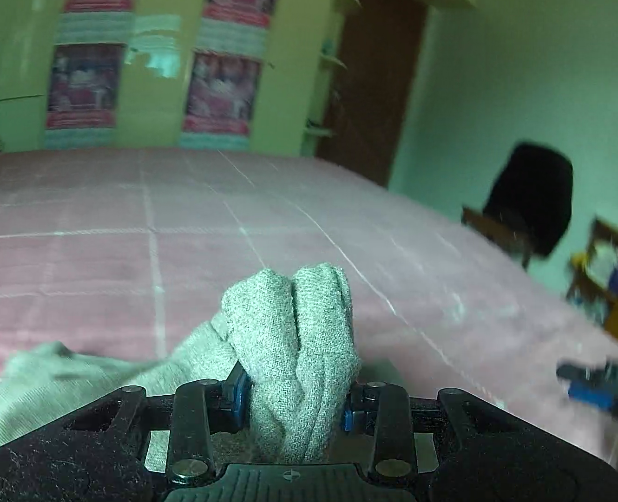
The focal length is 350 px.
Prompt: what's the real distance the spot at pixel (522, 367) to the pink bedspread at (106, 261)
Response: About 21.7 inches, straight-line.

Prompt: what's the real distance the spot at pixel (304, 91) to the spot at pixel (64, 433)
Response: About 86.9 inches, straight-line.

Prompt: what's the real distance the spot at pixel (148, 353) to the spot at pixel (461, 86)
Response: About 125.5 inches, straight-line.

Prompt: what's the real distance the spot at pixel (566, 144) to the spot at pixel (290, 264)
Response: About 96.4 inches, straight-line.

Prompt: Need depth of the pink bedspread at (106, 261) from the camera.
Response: Somewhere near 15.8 inches.

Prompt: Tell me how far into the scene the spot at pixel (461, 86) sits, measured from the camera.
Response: The depth is 103.9 inches.

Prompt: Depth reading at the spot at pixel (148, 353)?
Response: Close to 10.9 inches.

